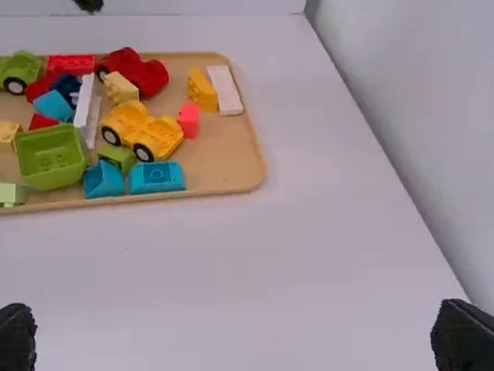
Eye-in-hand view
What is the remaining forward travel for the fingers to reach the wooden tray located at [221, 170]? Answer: 393 mm
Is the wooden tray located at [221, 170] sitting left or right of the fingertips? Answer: Left
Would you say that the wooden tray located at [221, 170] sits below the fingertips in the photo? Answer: No
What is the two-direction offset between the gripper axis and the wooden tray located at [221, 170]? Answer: Left 18 mm, down 150 mm
